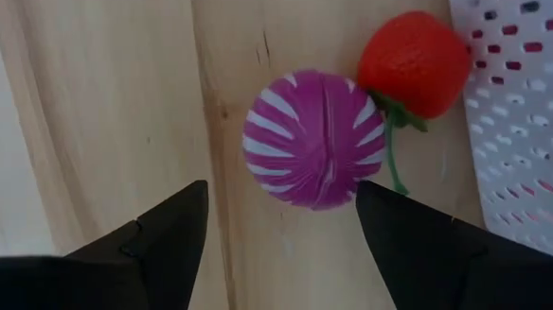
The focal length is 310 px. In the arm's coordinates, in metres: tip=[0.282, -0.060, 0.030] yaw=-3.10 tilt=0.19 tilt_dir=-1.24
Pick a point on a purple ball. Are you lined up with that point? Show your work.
Purple ball: pixel (313, 140)
Spot straight below the gripper: (284, 193)
Offset right in the picture ~ 0.011 m
Offset up in the picture ~ 0.021 m
Picture right, in the arm's axes = (cos(yaw), sin(yaw)) = (cos(-3.10), sin(-3.10)) = (-0.999, -0.042)
Picture up, in the arm's axes = (-sin(yaw), cos(yaw)) = (0.042, -0.999)
Move = offset right * picture right + offset up * picture up = 0.011 * (-0.999, -0.042) + 0.021 * (0.042, -0.999) = (-0.010, -0.021) m
Goal = tip + move = (0.282, -0.060) + (-0.010, -0.021) = (0.272, -0.081) m
Length of the move = sqrt((-0.010)**2 + (-0.021)**2) = 0.023 m
Lined up (within 0.02 m)? 0.023 >= 0.02, so no
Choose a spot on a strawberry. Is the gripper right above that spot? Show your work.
Strawberry: pixel (415, 63)
Spot straight below the gripper: (284, 193)
Offset right in the picture ~ 0.047 m
Offset up in the picture ~ 0.047 m
Picture right, in the arm's axes = (cos(yaw), sin(yaw)) = (cos(-3.10), sin(-3.10)) = (-0.999, -0.042)
Picture up, in the arm's axes = (-sin(yaw), cos(yaw)) = (0.042, -0.999)
Move = offset right * picture right + offset up * picture up = 0.047 * (-0.999, -0.042) + 0.047 * (0.042, -0.999) = (-0.045, -0.049) m
Goal = tip + move = (0.282, -0.060) + (-0.045, -0.049) = (0.237, -0.109) m
Length of the move = sqrt((-0.045)**2 + (-0.049)**2) = 0.067 m
Lined up (within 0.02 m)? 0.067 >= 0.02, so no
